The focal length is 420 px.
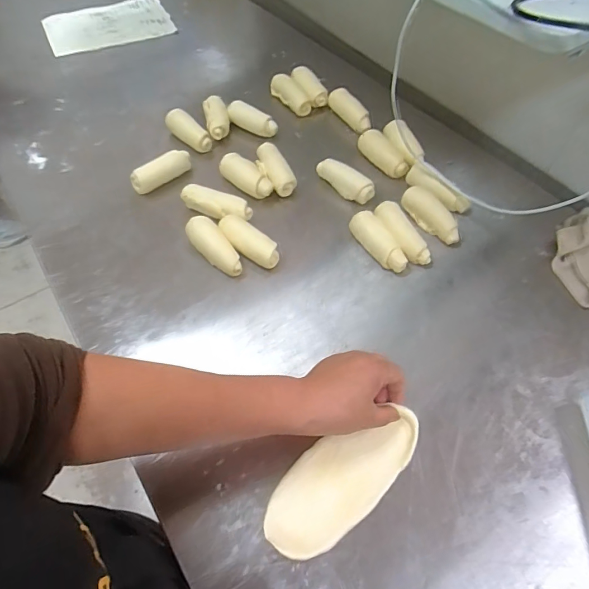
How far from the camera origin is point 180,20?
94.6cm

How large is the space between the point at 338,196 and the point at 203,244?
0.222 m

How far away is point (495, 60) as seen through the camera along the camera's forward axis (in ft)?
2.210

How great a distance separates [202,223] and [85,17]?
70.4 centimetres

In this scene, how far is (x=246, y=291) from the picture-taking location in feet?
1.714

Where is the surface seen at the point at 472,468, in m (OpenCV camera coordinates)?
(0.172, 0.168, 0.406)

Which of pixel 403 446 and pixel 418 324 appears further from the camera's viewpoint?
pixel 418 324

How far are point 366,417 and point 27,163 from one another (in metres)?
0.622

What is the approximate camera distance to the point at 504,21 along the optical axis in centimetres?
40.1

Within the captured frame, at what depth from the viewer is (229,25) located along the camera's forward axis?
938mm

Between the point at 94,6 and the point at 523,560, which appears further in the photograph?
the point at 94,6

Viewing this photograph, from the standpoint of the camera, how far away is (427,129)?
0.731m

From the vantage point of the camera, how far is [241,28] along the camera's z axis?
931 millimetres

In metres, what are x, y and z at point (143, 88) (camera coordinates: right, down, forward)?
(-0.284, -0.386, 0.788)

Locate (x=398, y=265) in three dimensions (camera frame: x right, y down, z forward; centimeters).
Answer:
(13.0, -3.7, 52.3)

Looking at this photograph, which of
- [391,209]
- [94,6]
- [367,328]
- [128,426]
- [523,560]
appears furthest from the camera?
[94,6]

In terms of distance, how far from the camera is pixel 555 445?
0.420 metres

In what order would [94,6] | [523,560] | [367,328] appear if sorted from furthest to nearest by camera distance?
1. [94,6]
2. [367,328]
3. [523,560]

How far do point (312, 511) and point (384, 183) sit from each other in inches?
18.54

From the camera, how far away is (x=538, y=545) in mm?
370

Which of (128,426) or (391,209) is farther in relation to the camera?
(391,209)

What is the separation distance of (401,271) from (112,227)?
397 millimetres

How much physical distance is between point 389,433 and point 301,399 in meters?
0.117
